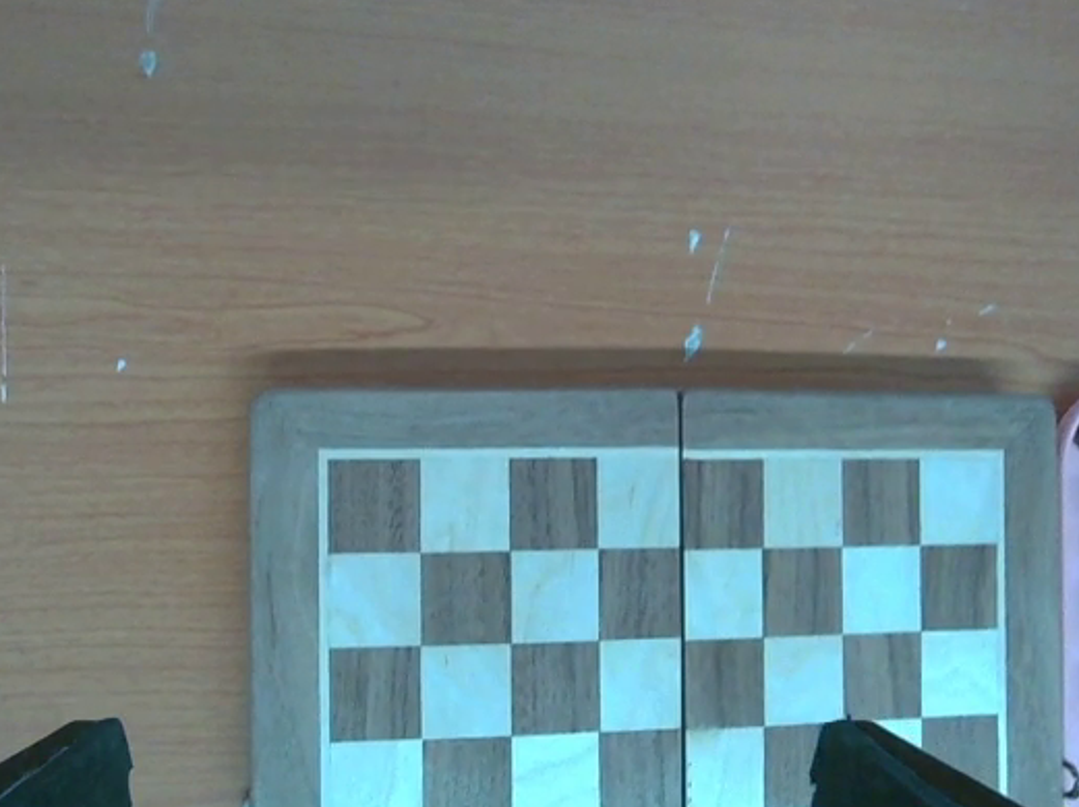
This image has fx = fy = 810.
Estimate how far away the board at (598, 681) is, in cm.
28.6
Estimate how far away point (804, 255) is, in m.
0.308
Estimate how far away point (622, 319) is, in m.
0.300
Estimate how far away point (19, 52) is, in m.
0.278
